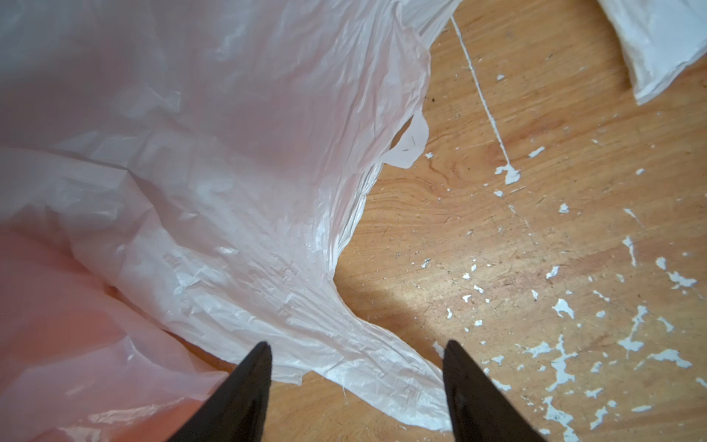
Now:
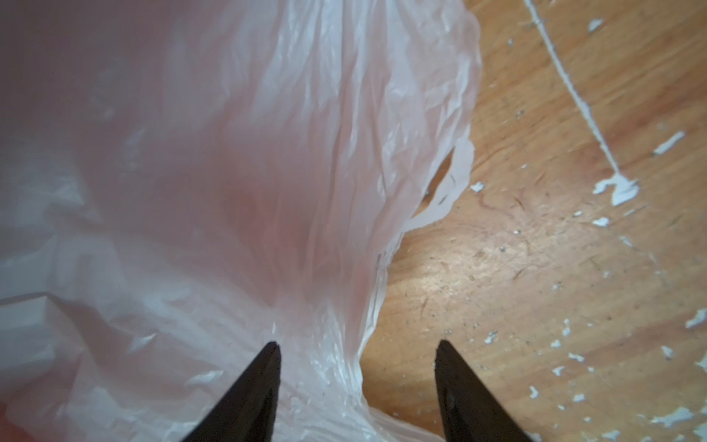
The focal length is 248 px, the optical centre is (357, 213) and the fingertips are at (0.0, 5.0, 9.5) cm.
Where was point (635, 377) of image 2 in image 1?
[515, 312]
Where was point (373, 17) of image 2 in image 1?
[384, 42]
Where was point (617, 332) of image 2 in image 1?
[505, 274]
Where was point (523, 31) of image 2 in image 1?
[464, 71]
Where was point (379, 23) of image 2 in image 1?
[387, 46]
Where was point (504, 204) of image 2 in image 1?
[443, 169]
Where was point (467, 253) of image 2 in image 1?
[418, 198]
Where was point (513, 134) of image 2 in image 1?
[453, 127]
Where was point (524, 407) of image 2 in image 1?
[442, 325]
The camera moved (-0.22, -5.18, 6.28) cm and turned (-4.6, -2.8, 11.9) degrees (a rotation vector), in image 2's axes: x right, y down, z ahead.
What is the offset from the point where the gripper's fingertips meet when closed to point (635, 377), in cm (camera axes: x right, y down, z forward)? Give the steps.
Match in image 1: (515, 312)
Lens distortion: small
With the camera's turn undone = (515, 312) rotated by (4.6, 2.8, -11.9) degrees = (544, 257)
Disparity in y = 257 − 377 = -120 px
Pixels from centre = 257 − 213 = 44 px
Depth = (focal length × move down − pixels from centre × move ahead) ÷ disparity = (248 × (-5.18) − 44 × 6.28) ÷ (-120) = (-1284.64 − 276.32) ÷ (-120) = -1560.96 ÷ (-120) = 13.0 cm
Right of the camera ≈ 14.6 cm
Down from the camera ≈ 8.1 cm
Offset = (right, down, depth) − fingertips = (14.6, 8.1, 13.0) − (0.0, 5.0, 9.5) = (14.6, 3.1, 3.5) cm
If I closed now, would that point be between the fingertips? no
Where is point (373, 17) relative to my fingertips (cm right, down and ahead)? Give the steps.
Match in image 1: (384, 42)
Lens distortion: small, but non-square pixels can throw off triangulation
Depth by eye ≈ 8.6 cm
Right of the camera ≈ 0.5 cm
Down from the camera ≈ -6.4 cm
Offset = (right, down, depth) − fingertips = (0.5, -6.4, 8.6) − (0.0, 5.0, 9.5) = (0.5, -11.4, -0.9) cm
If I closed now, would that point be between the fingertips? no
